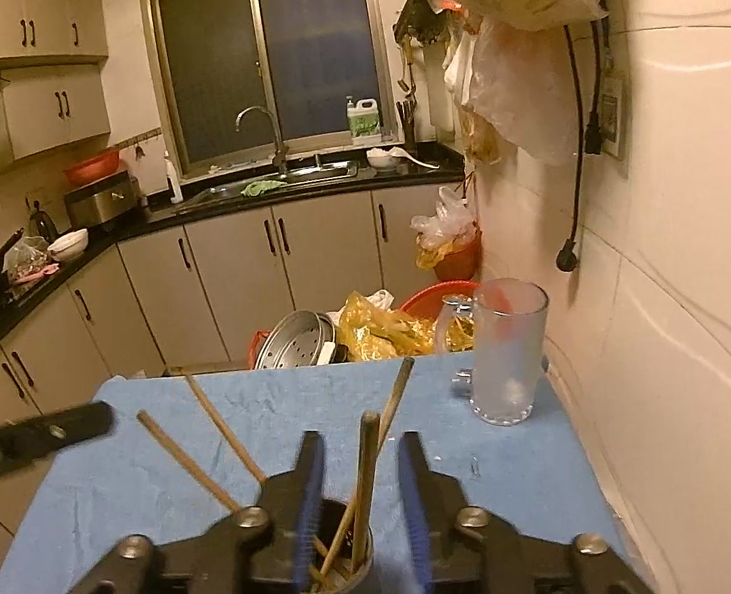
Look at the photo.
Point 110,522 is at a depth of 32 centimetres.
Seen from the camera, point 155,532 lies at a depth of 31 centimetres.
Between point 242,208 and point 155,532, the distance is 121 centimetres.
